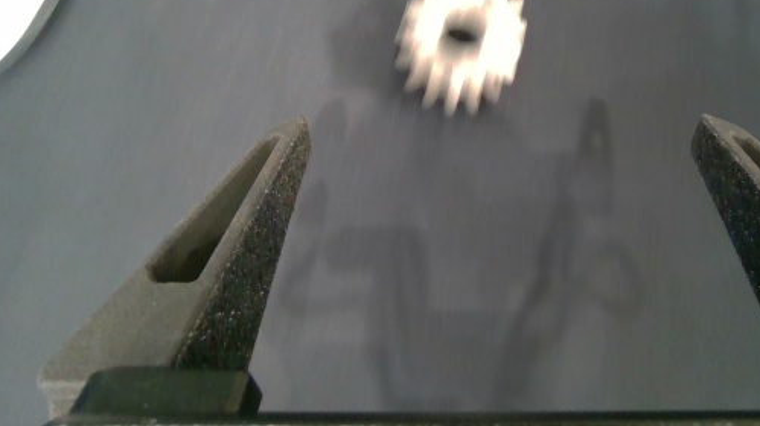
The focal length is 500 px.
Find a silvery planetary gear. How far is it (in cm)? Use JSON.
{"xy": [465, 25], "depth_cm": 16.9}
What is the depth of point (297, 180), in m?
0.117
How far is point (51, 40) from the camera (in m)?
0.179
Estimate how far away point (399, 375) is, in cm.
22.6
